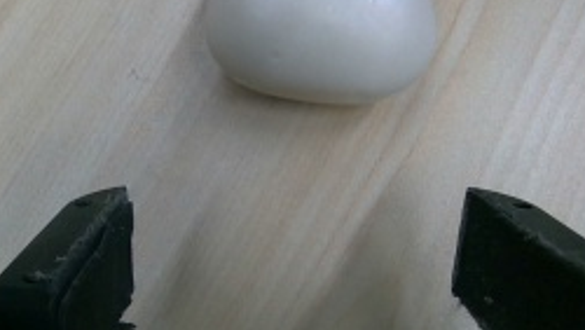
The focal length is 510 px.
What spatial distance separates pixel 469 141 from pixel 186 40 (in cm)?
7.9

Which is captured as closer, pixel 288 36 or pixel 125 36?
pixel 288 36

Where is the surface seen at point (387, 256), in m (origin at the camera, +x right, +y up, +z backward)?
(0.023, -0.023, -0.129)

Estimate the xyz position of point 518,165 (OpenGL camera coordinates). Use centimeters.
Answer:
(5.8, 0.0, -13.6)

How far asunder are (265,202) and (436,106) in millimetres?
52

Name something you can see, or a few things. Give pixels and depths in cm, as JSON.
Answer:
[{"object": "white soap", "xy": [321, 8], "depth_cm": 10.8}]

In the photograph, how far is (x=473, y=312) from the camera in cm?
9.4

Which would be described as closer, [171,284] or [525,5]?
[171,284]

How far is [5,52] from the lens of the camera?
0.437ft

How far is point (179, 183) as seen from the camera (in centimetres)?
12.9

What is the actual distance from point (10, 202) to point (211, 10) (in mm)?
71

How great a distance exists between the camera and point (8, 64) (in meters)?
0.13

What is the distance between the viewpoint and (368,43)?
0.11m

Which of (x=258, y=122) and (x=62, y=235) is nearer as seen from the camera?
(x=62, y=235)

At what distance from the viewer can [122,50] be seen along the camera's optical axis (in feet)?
0.44

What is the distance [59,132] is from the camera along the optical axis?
0.13 m

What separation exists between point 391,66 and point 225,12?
38 mm

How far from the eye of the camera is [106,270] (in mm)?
78
